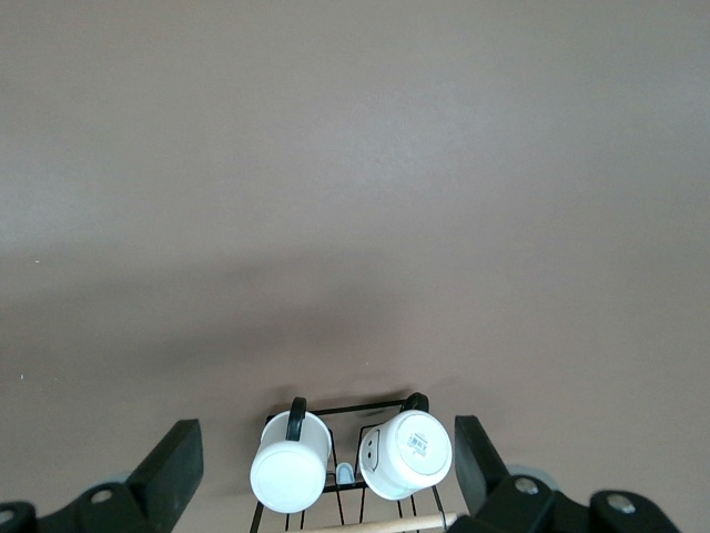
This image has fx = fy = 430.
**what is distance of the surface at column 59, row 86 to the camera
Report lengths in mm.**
548 mm

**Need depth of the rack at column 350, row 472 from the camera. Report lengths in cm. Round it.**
50 cm

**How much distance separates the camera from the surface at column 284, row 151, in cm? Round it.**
57 cm

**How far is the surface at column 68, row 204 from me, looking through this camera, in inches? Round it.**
23 in

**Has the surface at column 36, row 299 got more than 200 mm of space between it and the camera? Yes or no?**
Yes

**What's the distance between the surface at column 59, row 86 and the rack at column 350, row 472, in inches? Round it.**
24 in

